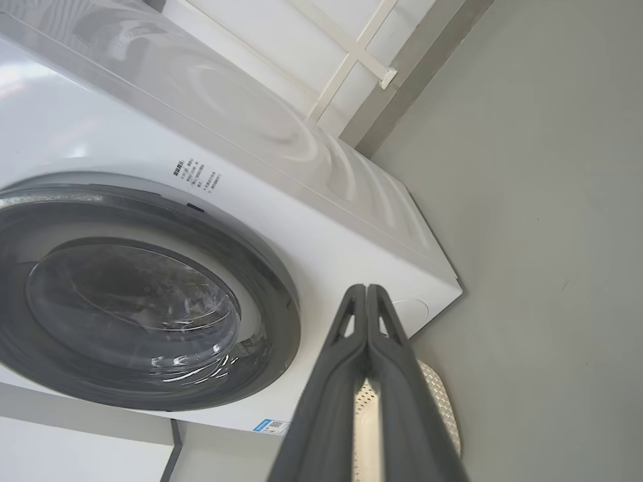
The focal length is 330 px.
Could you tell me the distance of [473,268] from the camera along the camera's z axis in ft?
1.848

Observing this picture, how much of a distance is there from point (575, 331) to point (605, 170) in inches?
9.27

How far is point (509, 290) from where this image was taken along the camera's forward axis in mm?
481

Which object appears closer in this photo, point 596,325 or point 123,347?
point 596,325

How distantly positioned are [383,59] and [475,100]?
0.476 m

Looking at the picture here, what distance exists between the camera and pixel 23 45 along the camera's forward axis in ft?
1.027

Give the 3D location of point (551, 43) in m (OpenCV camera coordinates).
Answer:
(0.468, -0.405, 0.609)

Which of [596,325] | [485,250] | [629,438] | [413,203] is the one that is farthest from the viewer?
[413,203]

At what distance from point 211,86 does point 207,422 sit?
65.9 centimetres

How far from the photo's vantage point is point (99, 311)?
547mm

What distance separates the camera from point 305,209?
42.0 centimetres

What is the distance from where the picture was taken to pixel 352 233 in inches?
17.59

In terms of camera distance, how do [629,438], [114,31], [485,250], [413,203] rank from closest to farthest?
1. [629,438]
2. [114,31]
3. [485,250]
4. [413,203]

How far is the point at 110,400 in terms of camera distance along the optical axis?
59.1cm

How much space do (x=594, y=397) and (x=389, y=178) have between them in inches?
22.21

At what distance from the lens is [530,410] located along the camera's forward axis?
38.5cm

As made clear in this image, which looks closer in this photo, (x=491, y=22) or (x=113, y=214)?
(x=113, y=214)

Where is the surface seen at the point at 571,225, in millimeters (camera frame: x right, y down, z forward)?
(360, -22, 435)

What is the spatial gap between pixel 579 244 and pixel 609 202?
67 mm

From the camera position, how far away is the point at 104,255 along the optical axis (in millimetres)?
464

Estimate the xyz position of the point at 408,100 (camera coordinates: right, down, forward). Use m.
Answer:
(0.273, -0.439, 0.998)

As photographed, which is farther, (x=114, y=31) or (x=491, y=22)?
(x=491, y=22)

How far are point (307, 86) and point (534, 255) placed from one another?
897mm
